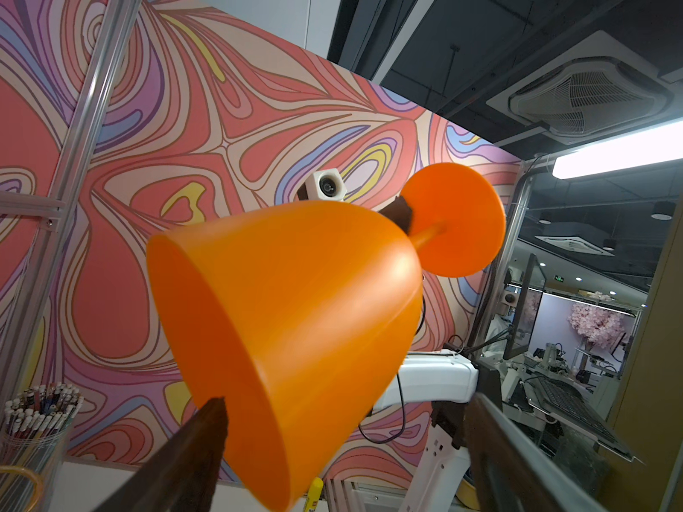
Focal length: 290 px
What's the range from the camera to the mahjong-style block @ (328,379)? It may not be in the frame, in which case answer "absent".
absent
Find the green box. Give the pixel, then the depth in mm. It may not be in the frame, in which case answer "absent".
absent
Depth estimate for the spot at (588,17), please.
1646 millimeters.
